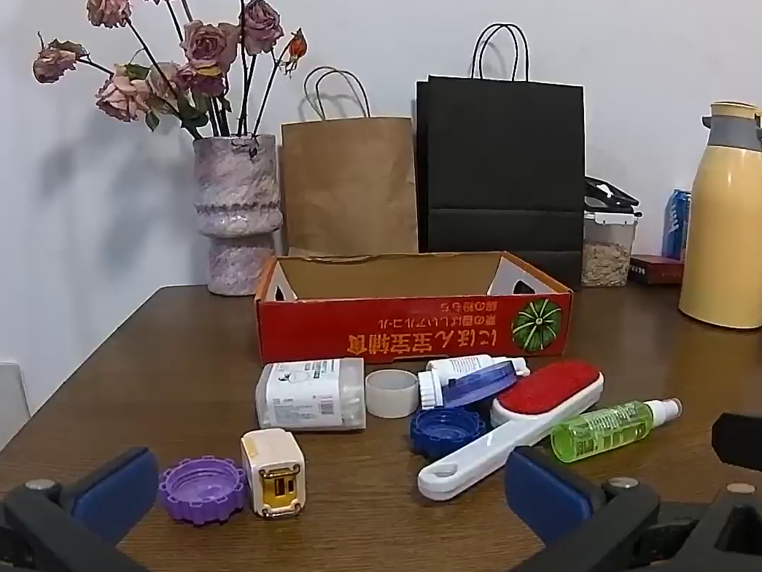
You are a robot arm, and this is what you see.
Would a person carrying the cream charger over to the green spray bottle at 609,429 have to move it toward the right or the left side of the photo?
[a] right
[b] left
a
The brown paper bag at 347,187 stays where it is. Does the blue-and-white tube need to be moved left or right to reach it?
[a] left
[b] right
a
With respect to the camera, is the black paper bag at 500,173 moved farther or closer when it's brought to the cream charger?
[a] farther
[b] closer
b
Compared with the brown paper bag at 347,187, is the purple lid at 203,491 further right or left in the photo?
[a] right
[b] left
b
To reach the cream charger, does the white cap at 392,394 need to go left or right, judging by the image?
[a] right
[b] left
b
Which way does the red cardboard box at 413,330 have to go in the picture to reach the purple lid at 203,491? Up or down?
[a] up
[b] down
b
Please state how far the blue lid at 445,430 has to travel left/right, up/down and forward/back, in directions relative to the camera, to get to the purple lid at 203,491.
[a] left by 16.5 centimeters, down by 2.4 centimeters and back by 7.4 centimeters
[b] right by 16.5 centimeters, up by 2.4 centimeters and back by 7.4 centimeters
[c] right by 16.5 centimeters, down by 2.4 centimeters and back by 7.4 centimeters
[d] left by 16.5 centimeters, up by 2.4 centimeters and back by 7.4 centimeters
a
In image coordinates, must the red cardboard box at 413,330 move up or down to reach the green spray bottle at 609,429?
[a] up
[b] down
b
